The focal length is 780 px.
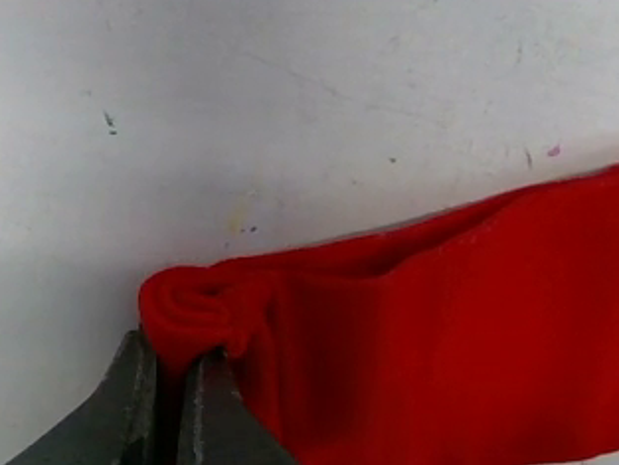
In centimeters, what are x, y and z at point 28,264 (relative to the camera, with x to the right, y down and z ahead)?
(-5.1, 0.6, 13.7)

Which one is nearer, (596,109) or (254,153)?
(254,153)

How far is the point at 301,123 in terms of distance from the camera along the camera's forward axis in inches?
5.89

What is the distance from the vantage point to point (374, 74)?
0.499 ft

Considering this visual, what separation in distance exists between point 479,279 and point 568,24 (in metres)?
0.056

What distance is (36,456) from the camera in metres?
0.083

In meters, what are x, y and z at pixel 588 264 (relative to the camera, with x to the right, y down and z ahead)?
(0.064, 0.008, 0.188)

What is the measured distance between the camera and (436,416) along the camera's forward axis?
0.601 ft

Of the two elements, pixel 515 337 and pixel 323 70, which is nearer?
pixel 323 70

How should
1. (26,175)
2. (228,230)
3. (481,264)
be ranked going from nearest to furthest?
1. (26,175)
2. (228,230)
3. (481,264)

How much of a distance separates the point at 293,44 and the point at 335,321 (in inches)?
2.23

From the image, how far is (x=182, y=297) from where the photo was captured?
0.470 feet

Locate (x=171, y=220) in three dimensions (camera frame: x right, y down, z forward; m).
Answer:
(-0.026, -0.002, 0.146)

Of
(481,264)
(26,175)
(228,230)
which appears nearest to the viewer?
(26,175)

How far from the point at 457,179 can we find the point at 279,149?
4.2 centimetres

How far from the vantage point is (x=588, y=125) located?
0.180 meters

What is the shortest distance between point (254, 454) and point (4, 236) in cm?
7.1

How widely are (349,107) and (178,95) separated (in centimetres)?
3.4

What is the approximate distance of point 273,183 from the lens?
0.152 metres

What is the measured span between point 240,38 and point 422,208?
2.20 inches

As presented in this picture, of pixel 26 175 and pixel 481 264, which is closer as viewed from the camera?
pixel 26 175

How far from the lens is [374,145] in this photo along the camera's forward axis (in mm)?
158

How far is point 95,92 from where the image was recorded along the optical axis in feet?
0.429
